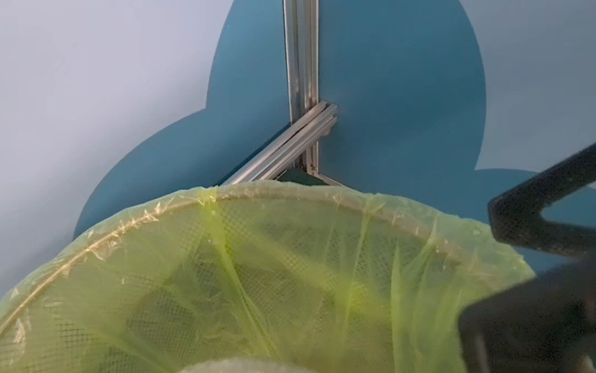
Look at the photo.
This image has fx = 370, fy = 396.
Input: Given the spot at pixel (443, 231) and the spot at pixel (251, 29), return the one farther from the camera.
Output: That would be the spot at pixel (251, 29).
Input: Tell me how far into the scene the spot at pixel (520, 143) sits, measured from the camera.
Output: Estimated at 0.414 m.
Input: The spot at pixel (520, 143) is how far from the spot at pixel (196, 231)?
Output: Close to 0.355 m.
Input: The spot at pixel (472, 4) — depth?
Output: Close to 0.373 m.
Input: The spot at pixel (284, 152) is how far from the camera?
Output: Maybe 0.535 m.
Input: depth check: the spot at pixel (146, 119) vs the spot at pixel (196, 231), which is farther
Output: The spot at pixel (146, 119), it's more distant.
